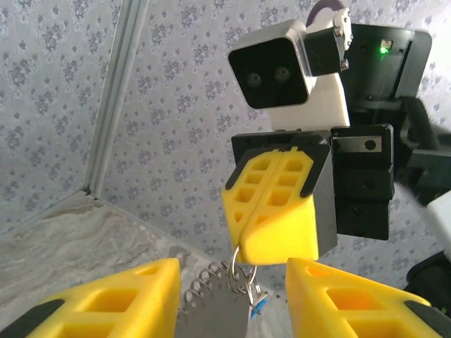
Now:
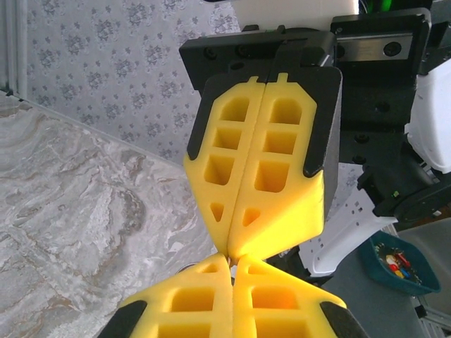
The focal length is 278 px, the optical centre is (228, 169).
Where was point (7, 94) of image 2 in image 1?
[86, 193]
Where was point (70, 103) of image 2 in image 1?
[133, 202]
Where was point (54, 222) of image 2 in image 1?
hidden
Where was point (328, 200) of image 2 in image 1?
moved
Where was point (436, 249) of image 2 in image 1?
out of view
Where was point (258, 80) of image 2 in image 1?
moved
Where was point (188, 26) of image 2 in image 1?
hidden
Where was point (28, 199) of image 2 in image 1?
hidden
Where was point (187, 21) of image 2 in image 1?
hidden
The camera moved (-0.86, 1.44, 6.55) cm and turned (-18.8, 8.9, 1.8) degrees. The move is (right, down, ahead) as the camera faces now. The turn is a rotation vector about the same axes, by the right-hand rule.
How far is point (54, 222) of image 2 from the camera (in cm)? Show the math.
In image 1: hidden, so can't triangulate
Depth ≈ 50.1 cm
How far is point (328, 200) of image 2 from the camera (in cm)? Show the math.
In image 1: it moved, so can't triangulate
Depth ≈ 10.6 cm
